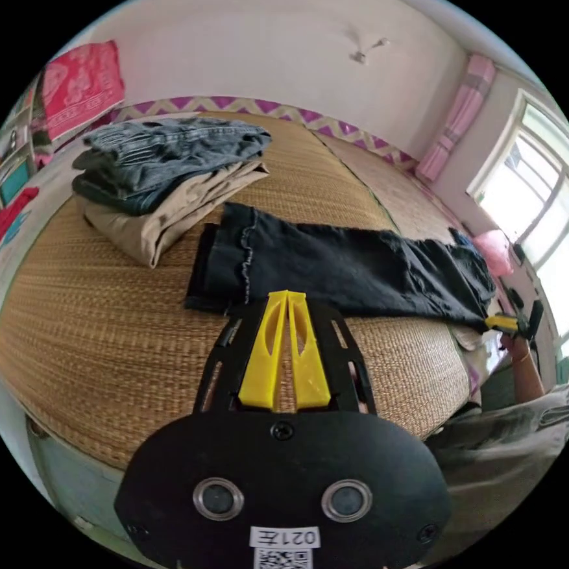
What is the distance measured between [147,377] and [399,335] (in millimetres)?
462

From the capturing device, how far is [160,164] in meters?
0.278

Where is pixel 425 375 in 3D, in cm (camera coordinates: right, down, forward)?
(30.3, 19.3, 29.2)

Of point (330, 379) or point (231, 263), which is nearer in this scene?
point (330, 379)

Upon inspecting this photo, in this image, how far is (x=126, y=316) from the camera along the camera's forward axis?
9.14 inches

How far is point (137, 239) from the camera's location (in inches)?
9.93

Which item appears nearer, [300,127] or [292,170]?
[292,170]

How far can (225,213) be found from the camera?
1.292ft

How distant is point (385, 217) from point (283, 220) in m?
0.520

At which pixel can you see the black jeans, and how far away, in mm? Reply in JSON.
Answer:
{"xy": [337, 273], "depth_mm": 374}

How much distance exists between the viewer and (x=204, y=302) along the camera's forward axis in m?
0.279

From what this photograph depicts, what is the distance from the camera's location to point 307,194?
578 mm

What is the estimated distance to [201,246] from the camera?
0.342m

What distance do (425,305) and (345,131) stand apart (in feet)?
8.774

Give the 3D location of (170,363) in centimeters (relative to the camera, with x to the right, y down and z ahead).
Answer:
(-16.2, 11.1, 21.6)

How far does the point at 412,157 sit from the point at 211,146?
11.003ft

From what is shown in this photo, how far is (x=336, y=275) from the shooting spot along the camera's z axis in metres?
0.370

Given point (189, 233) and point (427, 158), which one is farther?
point (427, 158)
